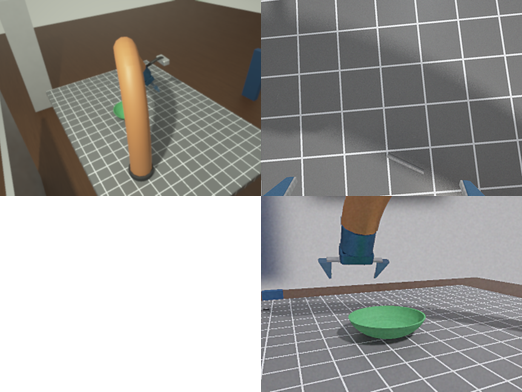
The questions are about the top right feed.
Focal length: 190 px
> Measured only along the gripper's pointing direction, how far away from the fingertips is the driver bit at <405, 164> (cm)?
6.5 cm
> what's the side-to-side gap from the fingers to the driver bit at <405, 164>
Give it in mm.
21 mm to the right
